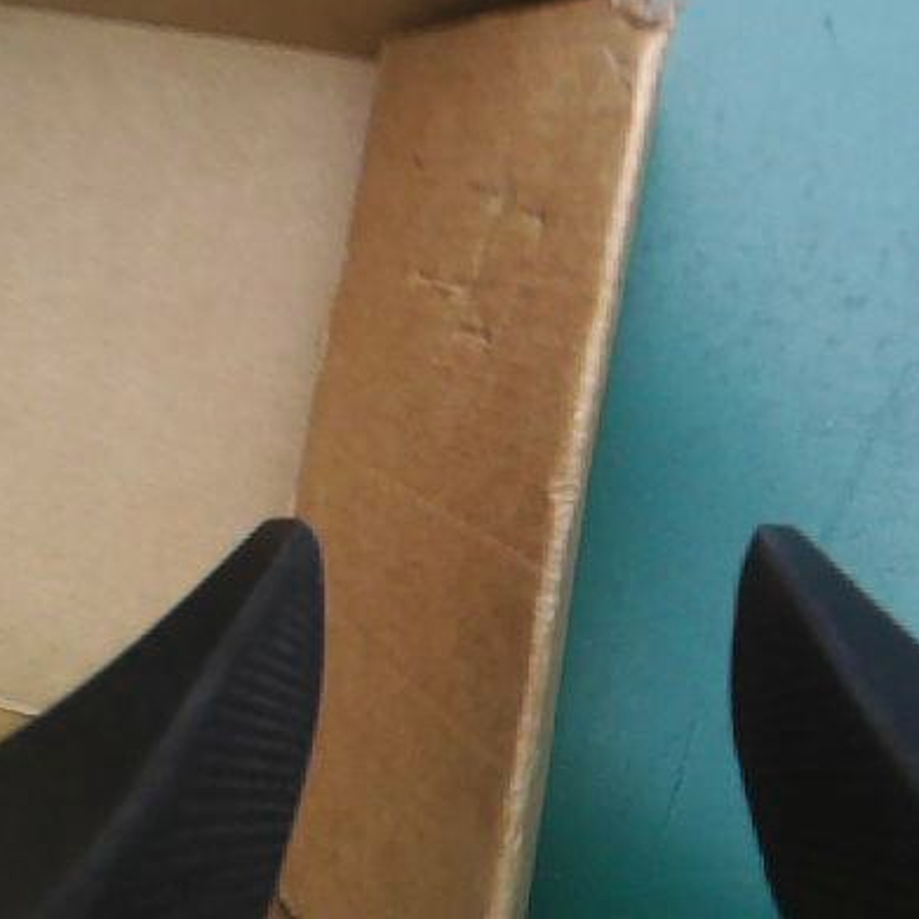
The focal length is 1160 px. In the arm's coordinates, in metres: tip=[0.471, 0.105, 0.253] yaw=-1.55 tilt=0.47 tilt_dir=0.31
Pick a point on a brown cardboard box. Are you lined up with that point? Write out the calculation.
Brown cardboard box: at (200, 196)
Going straight down, the gripper lands at: (575, 539)
Gap right in the image: about -0.101 m
Gap up in the image: about 0.071 m
Image right, in the arm's axes = (cos(yaw), sin(yaw)) = (cos(-1.55), sin(-1.55)) = (0.021, -1.000)
Image up, in the arm's axes = (-sin(yaw), cos(yaw)) = (1.000, 0.021)
Move = gap right * image right + gap up * image up = -0.101 * (0.021, -1.000) + 0.071 * (1.000, 0.021) = (0.069, 0.102) m
Target = tip + move = (0.471, 0.105) + (0.069, 0.102) = (0.540, 0.207) m
Distance to move = sqrt(0.069^2 + 0.102^2) = 0.123 m
Lined up (within 0.02 m)? 0.123 >= 0.02, so no
